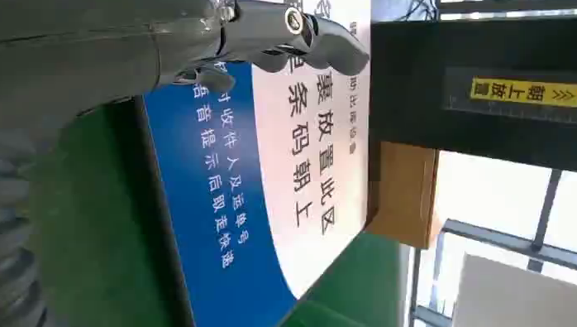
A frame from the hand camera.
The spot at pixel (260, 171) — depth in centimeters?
26.3 cm.
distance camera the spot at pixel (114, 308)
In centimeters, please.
21.9 cm.
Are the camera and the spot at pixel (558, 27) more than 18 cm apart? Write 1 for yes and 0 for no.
1
